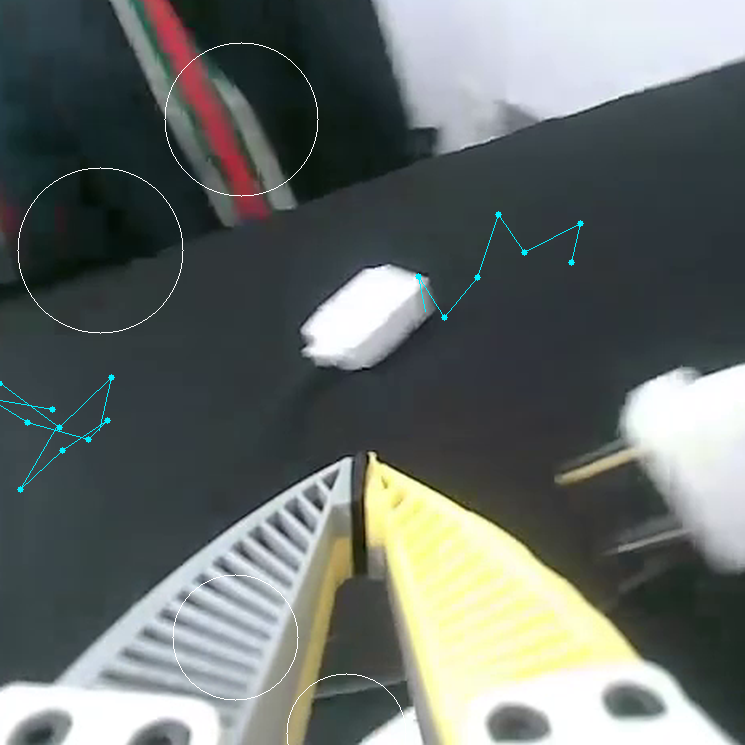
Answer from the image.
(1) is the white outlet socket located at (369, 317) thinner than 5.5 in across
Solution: yep
